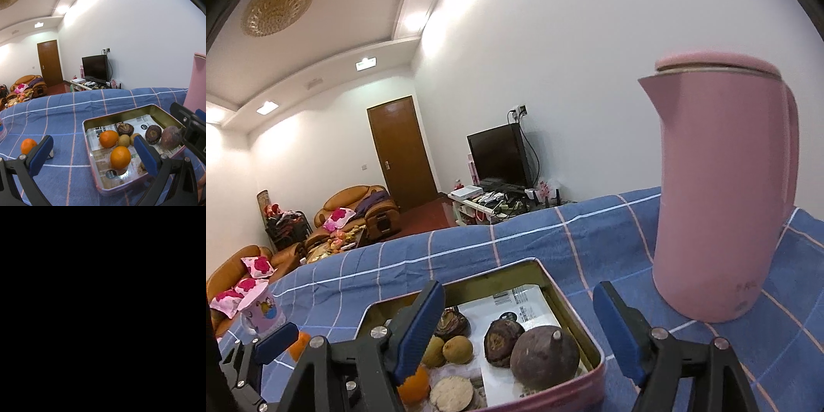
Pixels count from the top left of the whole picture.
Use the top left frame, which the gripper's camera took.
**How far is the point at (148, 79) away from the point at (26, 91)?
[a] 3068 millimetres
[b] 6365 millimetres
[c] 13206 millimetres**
[a] 3068 millimetres

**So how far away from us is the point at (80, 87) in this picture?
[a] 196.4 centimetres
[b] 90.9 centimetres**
[a] 196.4 centimetres

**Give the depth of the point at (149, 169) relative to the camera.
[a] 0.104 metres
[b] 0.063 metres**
[b] 0.063 metres

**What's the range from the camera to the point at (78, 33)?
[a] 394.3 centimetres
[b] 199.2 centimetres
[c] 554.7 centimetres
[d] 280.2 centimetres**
[b] 199.2 centimetres

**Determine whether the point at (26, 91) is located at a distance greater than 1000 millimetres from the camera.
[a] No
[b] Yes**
[b] Yes

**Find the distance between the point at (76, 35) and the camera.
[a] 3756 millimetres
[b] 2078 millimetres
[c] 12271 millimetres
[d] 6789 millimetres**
[b] 2078 millimetres

